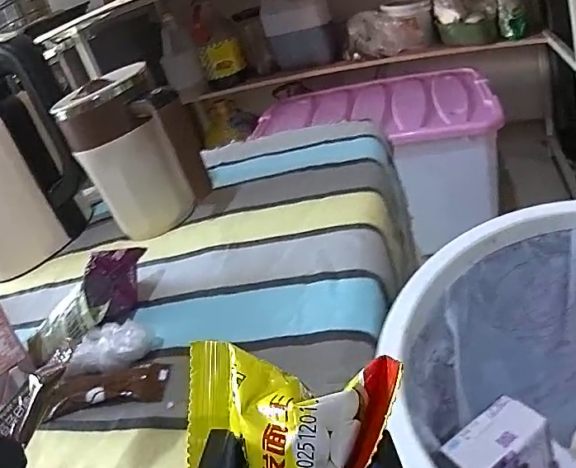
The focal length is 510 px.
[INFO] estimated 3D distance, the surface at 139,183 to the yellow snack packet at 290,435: 33.4 cm
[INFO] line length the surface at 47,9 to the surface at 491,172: 121.3 cm
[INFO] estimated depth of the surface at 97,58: 110.2 cm
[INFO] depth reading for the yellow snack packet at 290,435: 10.2 cm
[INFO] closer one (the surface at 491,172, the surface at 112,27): The surface at 491,172
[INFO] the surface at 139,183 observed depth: 40.1 cm
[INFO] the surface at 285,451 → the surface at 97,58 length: 119.4 cm
